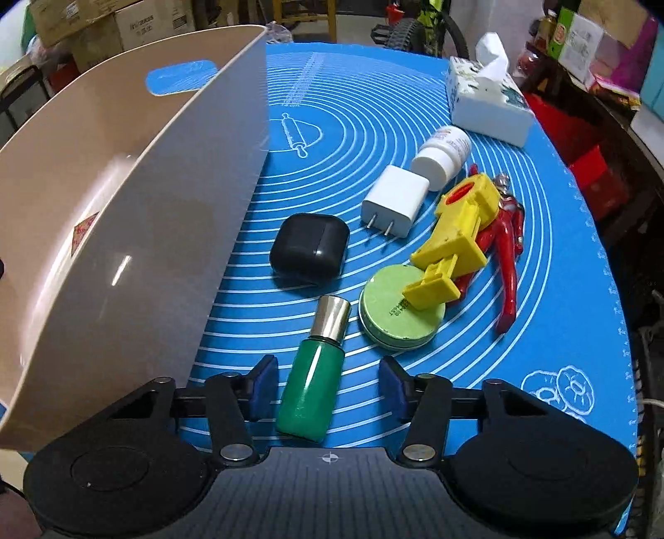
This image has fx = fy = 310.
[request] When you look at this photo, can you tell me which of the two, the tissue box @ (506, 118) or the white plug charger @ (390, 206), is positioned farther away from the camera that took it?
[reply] the tissue box
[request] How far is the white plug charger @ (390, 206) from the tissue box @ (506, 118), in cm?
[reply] 20.6 cm
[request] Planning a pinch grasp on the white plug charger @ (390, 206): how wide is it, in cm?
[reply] 3.5 cm
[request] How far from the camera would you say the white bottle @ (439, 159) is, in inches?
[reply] 8.2 in
